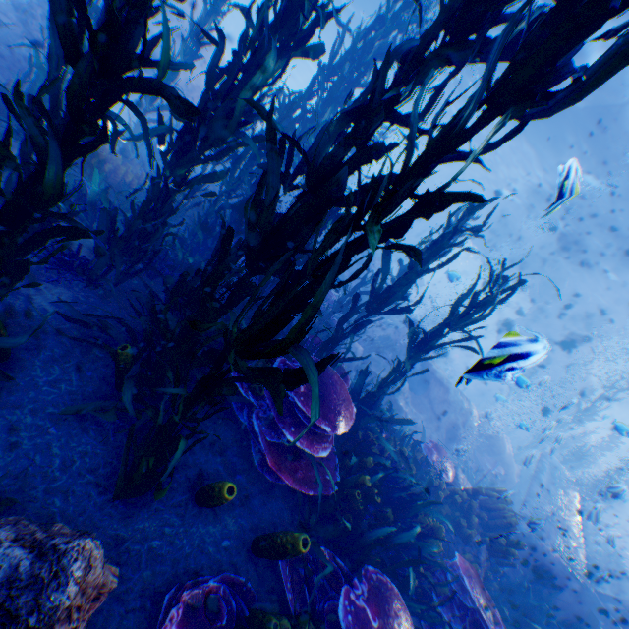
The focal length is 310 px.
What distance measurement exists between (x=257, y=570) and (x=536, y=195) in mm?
24888

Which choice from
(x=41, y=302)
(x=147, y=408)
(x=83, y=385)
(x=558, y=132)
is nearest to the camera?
(x=147, y=408)

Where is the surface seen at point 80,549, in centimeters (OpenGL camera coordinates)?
(-116, -116, -155)

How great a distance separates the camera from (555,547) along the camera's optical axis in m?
10.4

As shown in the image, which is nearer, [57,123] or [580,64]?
[57,123]

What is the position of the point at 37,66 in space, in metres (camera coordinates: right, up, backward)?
(-4.45, 3.99, -5.05)

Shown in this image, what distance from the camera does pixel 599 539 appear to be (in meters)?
12.4

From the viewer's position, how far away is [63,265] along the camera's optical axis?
3.86m

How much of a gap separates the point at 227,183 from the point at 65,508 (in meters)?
5.63

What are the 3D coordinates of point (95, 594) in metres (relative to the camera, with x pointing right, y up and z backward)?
(-1.20, -1.54, -1.73)

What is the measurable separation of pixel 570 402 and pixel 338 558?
5.02 metres

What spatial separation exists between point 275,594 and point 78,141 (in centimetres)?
417

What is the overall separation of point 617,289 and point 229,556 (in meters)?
28.5

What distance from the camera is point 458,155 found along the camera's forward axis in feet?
5.95

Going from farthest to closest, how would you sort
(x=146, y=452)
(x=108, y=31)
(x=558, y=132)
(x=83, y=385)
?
(x=558, y=132)
(x=83, y=385)
(x=146, y=452)
(x=108, y=31)

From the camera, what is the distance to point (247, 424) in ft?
12.0

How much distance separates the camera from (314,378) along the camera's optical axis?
6.32 feet

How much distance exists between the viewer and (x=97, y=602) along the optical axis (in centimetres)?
176

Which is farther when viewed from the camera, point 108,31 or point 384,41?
point 384,41

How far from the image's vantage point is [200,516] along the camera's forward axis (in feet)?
9.86

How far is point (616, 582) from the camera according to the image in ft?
46.1

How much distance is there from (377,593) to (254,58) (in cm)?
521

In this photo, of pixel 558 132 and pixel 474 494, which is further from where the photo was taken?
pixel 558 132
